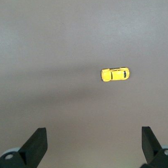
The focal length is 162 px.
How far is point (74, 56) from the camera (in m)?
0.622
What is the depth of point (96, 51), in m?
0.622
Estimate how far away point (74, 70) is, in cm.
63.1
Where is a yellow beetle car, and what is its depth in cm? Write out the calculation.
Location: (115, 74)
Edge pixels: (101, 75), (129, 73)
Apparent size = sqrt((129 - 101)^2 + (75 - 73)^2) = 28 px
Physical size: about 10.8 cm
Depth = focal length * physical size / apparent size = 162 * 10.8 / 28 = 62.5 cm
